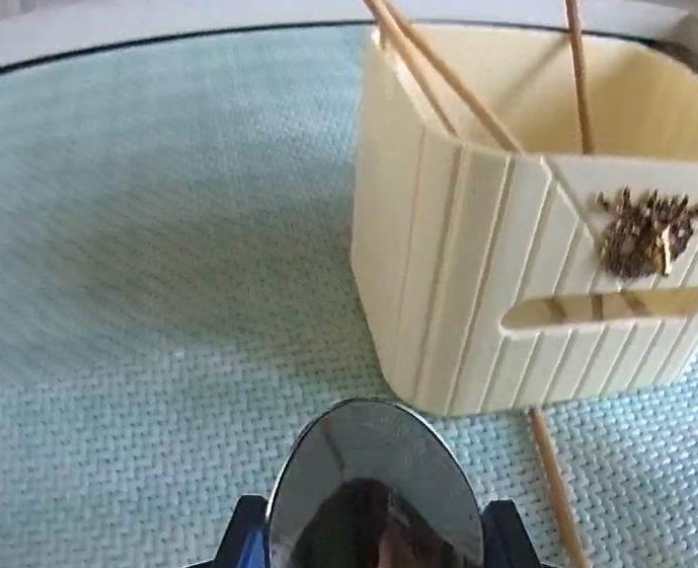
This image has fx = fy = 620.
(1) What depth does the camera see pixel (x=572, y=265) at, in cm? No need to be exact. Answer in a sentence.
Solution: The z-distance from the camera to pixel (x=572, y=265) is 21 centimeters.
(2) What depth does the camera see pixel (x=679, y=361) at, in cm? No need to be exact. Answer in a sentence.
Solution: The z-distance from the camera to pixel (x=679, y=361) is 26 centimeters.
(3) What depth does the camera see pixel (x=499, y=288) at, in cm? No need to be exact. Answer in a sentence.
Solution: The z-distance from the camera to pixel (x=499, y=288) is 21 centimeters.
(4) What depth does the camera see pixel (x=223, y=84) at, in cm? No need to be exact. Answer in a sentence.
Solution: The z-distance from the camera to pixel (x=223, y=84) is 50 centimeters.
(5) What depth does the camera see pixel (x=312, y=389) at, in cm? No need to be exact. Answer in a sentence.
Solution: The z-distance from the camera to pixel (x=312, y=389) is 26 centimeters.
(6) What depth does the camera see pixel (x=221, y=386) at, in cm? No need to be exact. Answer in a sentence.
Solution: The z-distance from the camera to pixel (x=221, y=386) is 26 centimeters.
